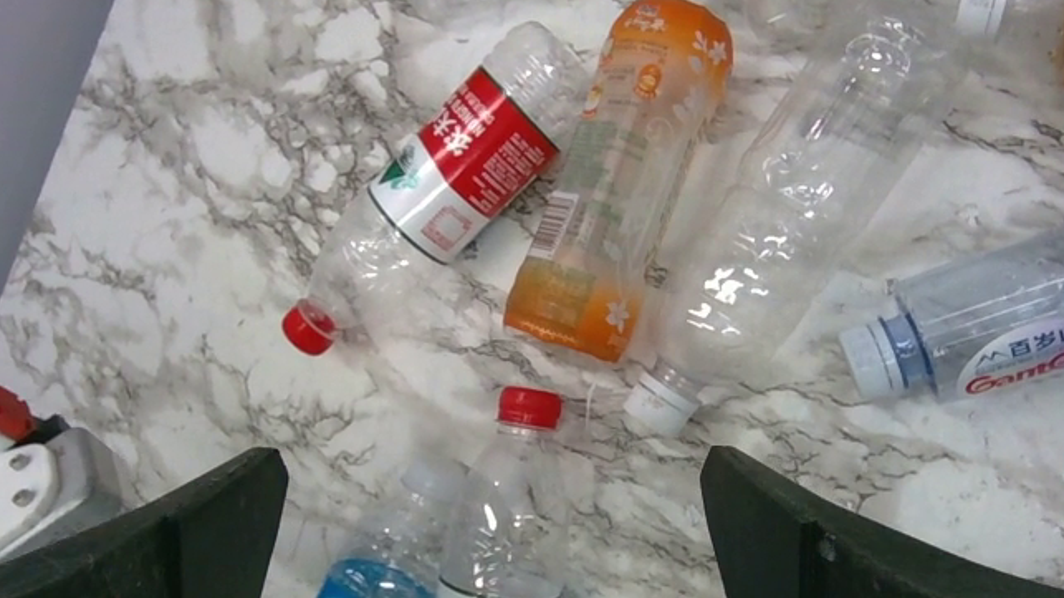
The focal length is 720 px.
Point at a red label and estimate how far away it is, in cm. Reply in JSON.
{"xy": [484, 141], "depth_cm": 36.9}
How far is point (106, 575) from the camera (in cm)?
8.5
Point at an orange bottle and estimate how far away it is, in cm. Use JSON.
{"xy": [669, 52], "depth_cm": 32.9}
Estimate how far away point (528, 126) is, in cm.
36.7
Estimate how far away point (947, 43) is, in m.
0.308
